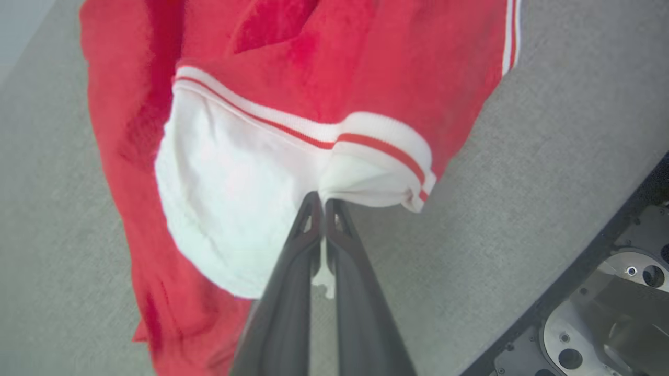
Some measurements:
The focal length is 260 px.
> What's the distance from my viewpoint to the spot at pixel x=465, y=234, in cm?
15.1
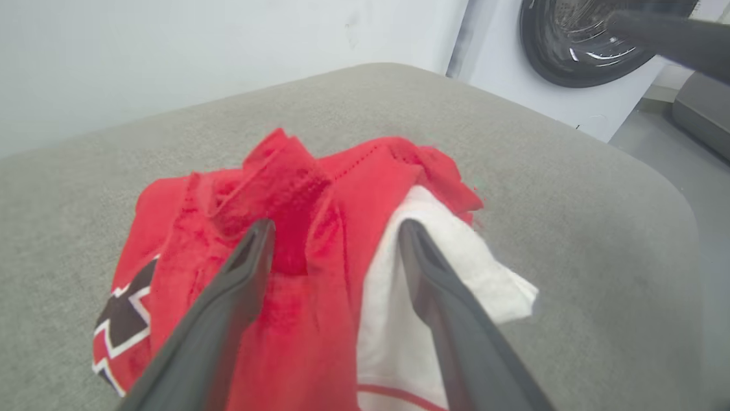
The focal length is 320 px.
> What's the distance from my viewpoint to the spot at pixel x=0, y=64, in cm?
31.8
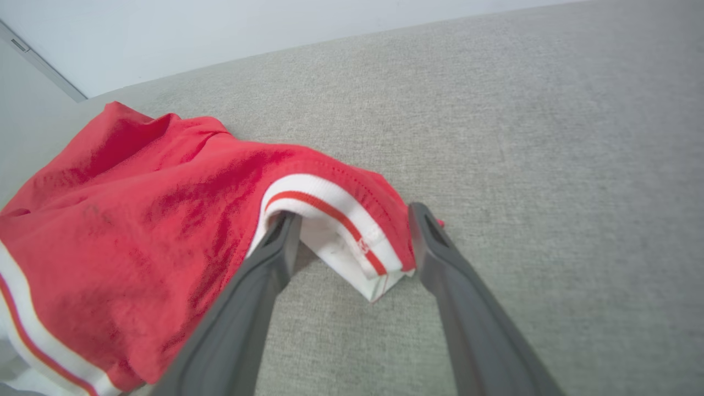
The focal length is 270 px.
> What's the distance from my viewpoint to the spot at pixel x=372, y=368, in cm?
11.6
